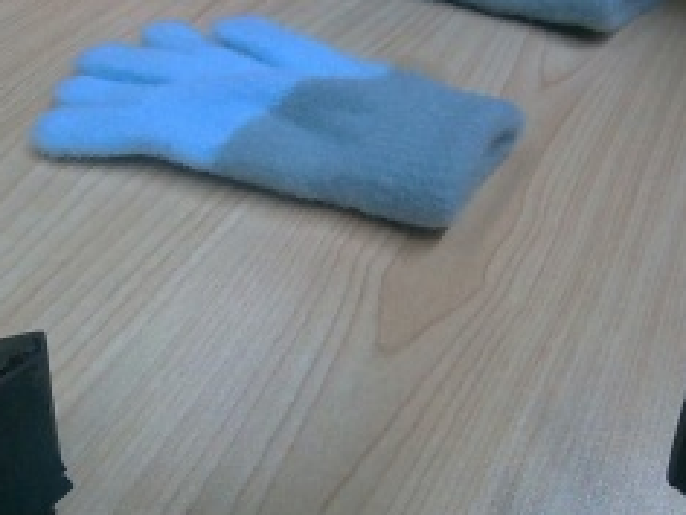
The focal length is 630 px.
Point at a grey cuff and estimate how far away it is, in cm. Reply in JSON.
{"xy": [385, 146], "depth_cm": 16.7}
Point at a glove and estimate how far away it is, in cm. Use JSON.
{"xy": [248, 106], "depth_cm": 17.9}
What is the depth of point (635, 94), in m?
0.21
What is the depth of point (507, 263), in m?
0.16
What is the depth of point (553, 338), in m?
0.15
